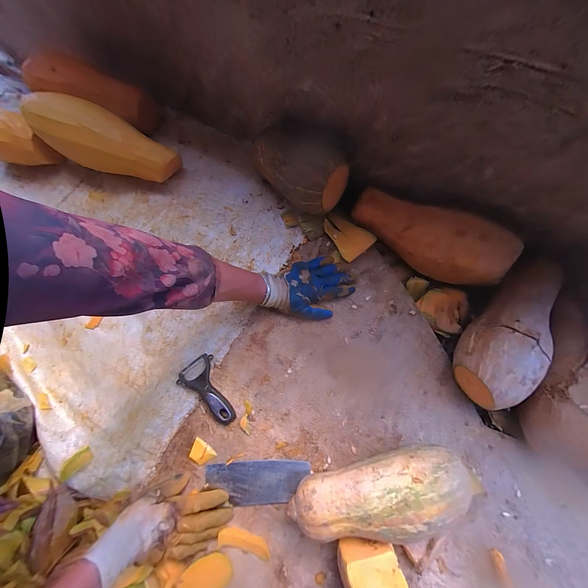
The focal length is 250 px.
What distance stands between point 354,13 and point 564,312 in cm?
54.8

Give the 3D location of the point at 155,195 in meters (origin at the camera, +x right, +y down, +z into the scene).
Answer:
(-0.309, -0.221, 0.555)

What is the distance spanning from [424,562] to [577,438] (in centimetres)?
28.3

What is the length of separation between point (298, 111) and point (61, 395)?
67.7 cm

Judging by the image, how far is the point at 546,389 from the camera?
0.38 metres

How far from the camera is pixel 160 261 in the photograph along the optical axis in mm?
275

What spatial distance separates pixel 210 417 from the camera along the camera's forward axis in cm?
44.0

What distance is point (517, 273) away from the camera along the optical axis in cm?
46.3

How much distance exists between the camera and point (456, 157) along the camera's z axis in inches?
15.43

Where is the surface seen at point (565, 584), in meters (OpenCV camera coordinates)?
(0.408, 0.435, 0.373)

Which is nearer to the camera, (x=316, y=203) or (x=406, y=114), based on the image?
(x=406, y=114)

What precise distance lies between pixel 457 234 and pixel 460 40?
0.26 meters

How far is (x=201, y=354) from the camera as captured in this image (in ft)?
1.53

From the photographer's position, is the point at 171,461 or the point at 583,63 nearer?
the point at 583,63

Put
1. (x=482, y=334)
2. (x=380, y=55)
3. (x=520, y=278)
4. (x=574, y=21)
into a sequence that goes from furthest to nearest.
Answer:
(x=520, y=278)
(x=482, y=334)
(x=380, y=55)
(x=574, y=21)

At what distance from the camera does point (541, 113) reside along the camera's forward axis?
0.976ft

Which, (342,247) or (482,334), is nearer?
(482,334)

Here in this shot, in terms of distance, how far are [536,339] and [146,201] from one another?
75.5cm

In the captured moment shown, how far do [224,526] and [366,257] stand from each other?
52.3 cm

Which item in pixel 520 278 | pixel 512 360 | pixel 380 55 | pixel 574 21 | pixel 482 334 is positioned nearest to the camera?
pixel 574 21

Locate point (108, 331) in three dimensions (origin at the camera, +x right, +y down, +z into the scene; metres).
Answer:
(-0.356, 0.073, 0.478)

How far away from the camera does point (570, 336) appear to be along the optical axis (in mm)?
401

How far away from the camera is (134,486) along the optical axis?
0.42 m
